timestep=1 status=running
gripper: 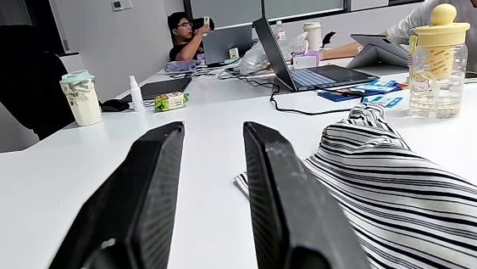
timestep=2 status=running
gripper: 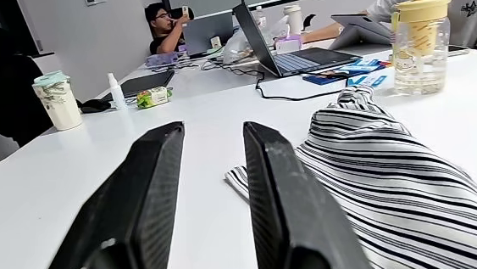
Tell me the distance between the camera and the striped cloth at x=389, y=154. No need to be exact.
about 26 cm
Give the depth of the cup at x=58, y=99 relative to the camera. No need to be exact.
about 65 cm
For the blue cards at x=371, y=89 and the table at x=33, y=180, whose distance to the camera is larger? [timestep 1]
the blue cards
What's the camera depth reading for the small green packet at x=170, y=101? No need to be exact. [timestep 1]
about 76 cm
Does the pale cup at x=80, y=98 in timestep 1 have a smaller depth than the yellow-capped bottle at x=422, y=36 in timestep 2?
no
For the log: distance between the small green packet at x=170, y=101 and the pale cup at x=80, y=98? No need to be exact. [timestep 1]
about 24 cm
